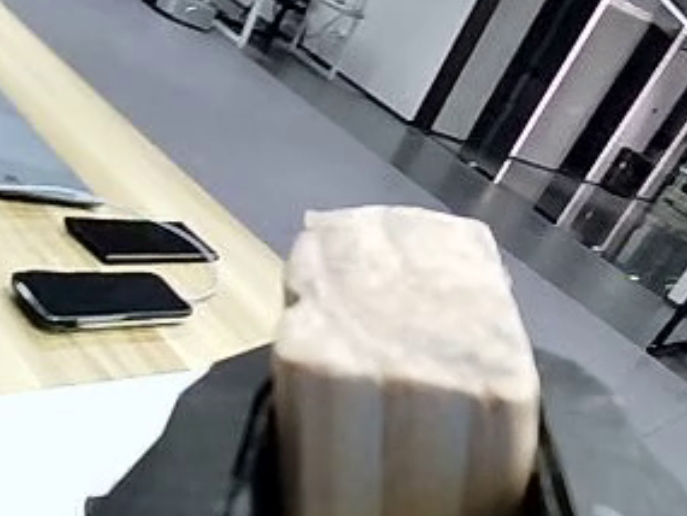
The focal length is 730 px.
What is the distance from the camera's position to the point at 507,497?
65 millimetres

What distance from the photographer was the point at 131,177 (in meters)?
1.02

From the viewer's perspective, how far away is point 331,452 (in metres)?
0.07

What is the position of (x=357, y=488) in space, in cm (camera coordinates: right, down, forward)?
(0.1, 2.2, 6.7)

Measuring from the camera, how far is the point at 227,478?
0.207ft

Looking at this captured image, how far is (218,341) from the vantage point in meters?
0.74

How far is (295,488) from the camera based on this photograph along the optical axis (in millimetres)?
69

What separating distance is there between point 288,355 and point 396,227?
0.096 feet

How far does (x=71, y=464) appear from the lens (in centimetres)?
49.1

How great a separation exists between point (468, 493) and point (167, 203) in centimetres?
96.6

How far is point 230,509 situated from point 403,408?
0.69 inches

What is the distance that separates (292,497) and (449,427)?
17 mm

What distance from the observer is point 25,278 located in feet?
2.17

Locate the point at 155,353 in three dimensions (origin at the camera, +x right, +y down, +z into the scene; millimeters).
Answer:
(-169, 87, 669)

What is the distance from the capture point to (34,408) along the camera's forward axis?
1.729ft

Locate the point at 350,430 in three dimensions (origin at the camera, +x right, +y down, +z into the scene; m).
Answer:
(0.001, 0.016, 0.066)
